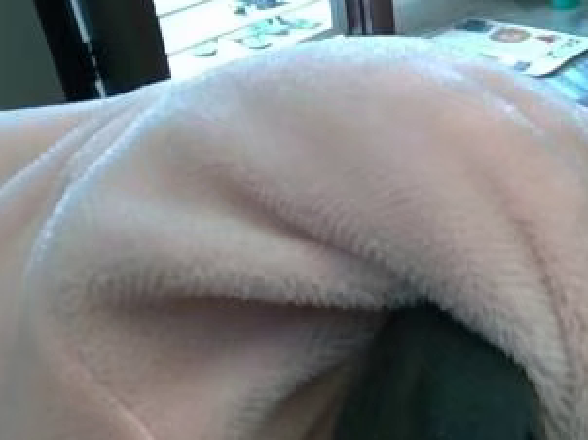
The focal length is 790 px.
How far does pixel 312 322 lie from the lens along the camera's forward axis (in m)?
0.072

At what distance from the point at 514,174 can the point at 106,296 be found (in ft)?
0.130

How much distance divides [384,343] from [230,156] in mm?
24

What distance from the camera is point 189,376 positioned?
76 mm

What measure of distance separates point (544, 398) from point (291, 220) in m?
0.027

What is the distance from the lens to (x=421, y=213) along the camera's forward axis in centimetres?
6.4

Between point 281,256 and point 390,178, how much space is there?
1.2 centimetres

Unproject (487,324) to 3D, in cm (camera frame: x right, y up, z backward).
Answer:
(1.5, -0.8, -6.0)

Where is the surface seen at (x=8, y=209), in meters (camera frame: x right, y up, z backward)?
(-0.041, 0.002, -0.121)

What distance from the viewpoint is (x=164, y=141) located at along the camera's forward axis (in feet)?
0.271

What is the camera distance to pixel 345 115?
0.073m

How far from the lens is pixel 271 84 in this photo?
0.258ft

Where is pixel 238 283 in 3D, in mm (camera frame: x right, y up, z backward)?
(-5, -5, -71)

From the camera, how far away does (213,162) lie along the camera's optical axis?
78mm

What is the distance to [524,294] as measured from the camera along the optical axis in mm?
60

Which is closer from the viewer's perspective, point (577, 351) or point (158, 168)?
point (577, 351)

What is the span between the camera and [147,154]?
0.083 meters
